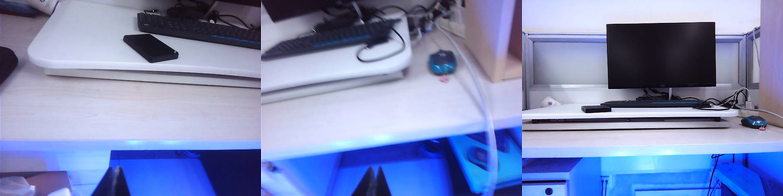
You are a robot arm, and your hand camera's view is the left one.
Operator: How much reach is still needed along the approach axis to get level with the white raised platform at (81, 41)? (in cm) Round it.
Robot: 35 centimetres.
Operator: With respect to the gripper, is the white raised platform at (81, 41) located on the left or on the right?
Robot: Left.
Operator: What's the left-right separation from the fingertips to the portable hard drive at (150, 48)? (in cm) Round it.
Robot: Right by 4 centimetres.
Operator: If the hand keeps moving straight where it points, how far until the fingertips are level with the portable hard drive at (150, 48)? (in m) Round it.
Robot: 0.35 metres.
